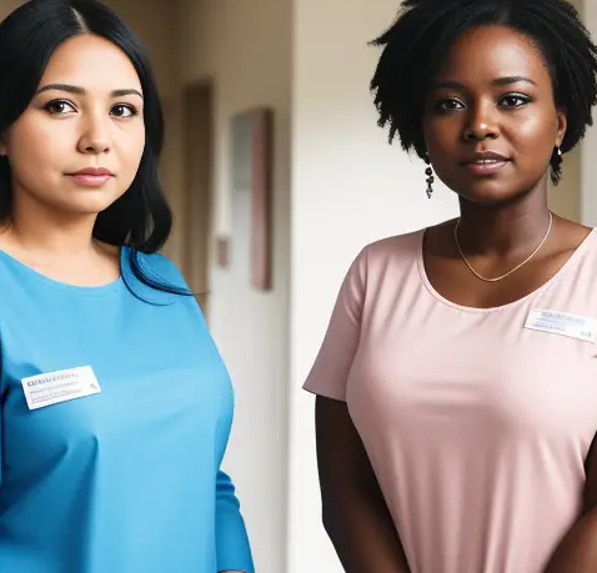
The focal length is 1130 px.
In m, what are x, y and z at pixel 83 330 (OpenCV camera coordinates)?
(-0.28, 0.06, 1.49)

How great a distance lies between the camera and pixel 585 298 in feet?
4.83

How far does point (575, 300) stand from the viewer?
4.84ft

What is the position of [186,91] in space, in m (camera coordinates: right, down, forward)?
(-0.67, -1.18, 6.82)

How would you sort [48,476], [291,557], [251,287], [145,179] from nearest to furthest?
[48,476] < [145,179] < [291,557] < [251,287]

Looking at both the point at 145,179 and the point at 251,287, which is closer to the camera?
the point at 145,179

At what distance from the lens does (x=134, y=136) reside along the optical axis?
1518 mm

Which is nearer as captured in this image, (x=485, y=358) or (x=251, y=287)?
(x=485, y=358)

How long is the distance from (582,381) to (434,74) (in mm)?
456

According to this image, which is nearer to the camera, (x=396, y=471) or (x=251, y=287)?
(x=396, y=471)

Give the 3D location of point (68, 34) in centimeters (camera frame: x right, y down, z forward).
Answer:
(-30, -33, 147)

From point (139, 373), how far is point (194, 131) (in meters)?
5.41

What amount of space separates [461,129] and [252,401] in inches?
131

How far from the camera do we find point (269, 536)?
4332 millimetres

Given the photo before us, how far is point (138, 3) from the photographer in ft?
23.9

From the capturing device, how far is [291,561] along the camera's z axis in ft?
12.8

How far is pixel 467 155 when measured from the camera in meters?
1.48

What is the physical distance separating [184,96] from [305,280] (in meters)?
3.35

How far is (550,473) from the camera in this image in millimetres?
1447

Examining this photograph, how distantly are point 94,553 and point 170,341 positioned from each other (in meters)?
0.30

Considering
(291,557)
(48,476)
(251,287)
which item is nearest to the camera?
(48,476)

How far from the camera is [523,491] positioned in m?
1.46

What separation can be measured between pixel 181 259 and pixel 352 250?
3411 millimetres
